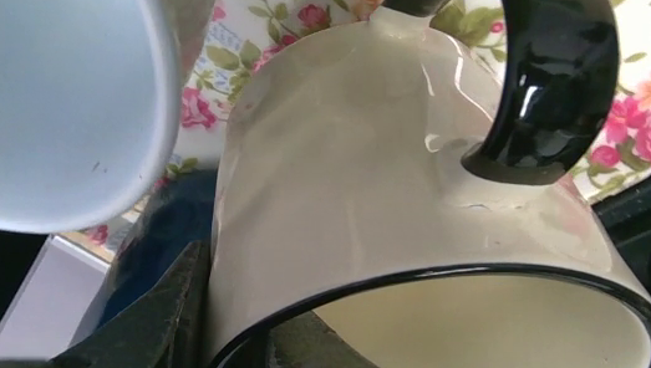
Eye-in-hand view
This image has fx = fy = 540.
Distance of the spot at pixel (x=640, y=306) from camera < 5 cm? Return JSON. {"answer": false}
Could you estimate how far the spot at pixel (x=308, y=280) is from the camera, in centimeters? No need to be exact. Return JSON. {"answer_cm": 9}
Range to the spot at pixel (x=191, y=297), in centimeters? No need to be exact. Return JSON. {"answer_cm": 10}
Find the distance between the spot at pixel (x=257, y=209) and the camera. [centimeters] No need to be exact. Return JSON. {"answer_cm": 10}
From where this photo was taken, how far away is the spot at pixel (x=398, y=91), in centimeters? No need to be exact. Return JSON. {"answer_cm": 11}
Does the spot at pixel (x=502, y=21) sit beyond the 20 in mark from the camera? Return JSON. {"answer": false}
